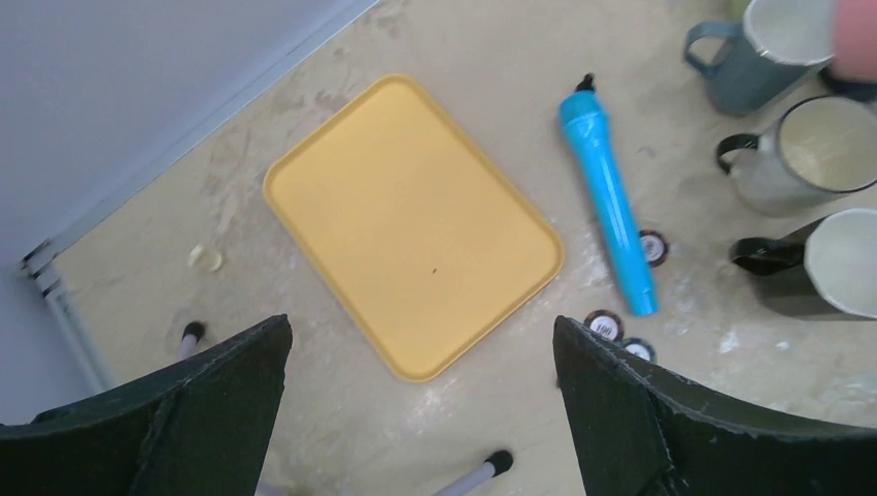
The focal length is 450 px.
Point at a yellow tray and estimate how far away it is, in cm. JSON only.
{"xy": [433, 250], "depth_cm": 48.3}
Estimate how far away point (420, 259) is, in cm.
48.3
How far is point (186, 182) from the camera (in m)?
0.545
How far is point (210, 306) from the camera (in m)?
0.507
